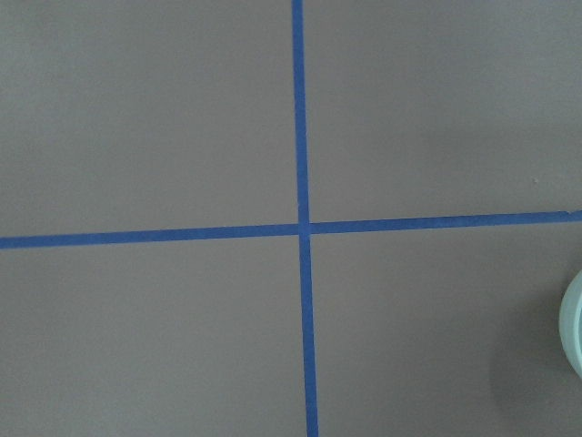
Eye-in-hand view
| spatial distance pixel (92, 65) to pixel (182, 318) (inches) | 9.5 |
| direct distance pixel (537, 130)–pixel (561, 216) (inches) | 3.1 |
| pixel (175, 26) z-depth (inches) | 15.0 |
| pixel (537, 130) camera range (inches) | 14.9 |
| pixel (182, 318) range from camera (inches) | 14.5 |
